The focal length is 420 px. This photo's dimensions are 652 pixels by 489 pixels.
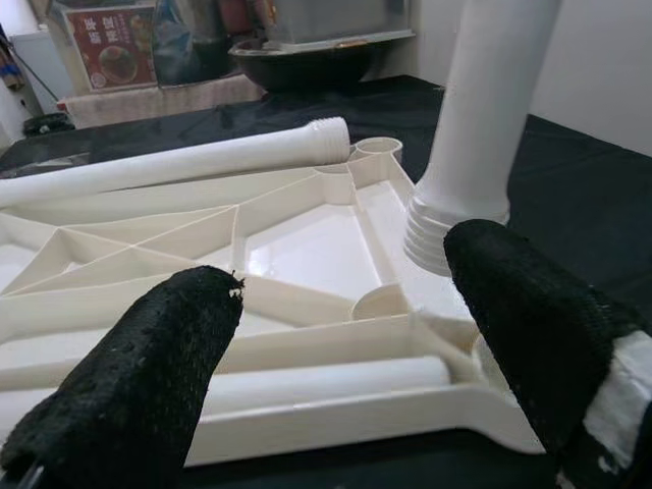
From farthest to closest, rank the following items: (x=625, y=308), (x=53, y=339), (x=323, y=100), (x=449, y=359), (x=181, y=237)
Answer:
(x=323, y=100), (x=181, y=237), (x=53, y=339), (x=449, y=359), (x=625, y=308)

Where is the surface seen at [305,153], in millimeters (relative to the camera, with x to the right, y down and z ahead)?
(-27, -96, 434)

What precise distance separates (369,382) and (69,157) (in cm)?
59.2

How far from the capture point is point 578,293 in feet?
0.214

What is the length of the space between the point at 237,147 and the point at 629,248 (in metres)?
0.347

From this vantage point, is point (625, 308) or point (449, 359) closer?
point (625, 308)

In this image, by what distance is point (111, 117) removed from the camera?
101.5cm

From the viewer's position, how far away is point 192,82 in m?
1.040

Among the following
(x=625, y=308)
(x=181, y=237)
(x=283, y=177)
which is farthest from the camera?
(x=283, y=177)

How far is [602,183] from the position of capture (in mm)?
392

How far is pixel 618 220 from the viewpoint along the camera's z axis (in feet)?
1.099

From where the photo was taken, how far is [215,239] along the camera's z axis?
34.2 cm

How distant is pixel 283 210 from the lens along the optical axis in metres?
0.377

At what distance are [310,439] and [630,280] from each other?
232mm

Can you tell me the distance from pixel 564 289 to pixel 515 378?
0.066 ft

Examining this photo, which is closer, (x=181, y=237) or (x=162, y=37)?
(x=181, y=237)

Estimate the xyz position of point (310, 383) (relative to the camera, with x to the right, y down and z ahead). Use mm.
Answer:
(-9, 61, 184)

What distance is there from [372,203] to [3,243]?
12.83 inches

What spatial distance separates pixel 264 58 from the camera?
32.04 inches

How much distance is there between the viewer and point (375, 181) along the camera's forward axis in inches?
16.91

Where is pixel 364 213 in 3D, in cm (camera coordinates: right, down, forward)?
(3.0, -2.9, 37.1)
